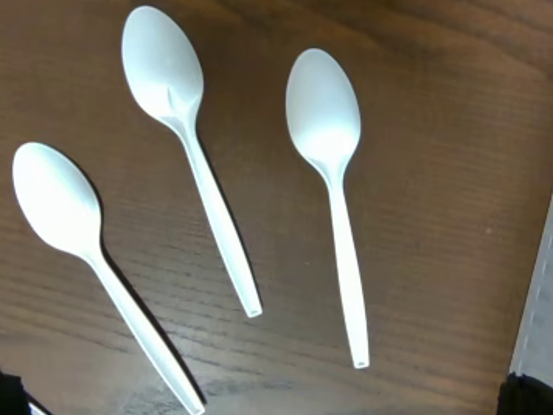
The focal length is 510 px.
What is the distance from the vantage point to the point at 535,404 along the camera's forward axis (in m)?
0.08

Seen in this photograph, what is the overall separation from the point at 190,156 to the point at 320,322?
0.11 meters

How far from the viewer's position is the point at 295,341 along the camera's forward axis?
27.1cm

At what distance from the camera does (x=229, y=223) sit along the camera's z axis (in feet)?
0.87

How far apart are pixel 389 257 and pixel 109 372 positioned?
0.534 feet

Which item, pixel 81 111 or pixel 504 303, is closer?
pixel 81 111

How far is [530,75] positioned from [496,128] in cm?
3.3

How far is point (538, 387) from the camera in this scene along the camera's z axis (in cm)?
8.5

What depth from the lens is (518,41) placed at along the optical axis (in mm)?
271

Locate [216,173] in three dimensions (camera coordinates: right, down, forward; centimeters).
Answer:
(-3.2, -1.8, 26.4)

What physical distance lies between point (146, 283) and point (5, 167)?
9.5 centimetres

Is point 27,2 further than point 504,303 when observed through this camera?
No

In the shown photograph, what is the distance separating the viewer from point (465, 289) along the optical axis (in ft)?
0.91

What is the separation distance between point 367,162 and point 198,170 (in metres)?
0.09

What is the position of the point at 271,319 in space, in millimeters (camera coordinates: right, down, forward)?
(-3, 60, 270)

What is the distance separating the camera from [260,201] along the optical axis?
0.27 metres

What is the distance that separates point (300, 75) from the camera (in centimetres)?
26.2

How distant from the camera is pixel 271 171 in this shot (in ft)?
0.87

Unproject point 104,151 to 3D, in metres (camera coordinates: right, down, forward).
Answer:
(-0.089, -0.029, 0.259)

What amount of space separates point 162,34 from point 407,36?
0.13m
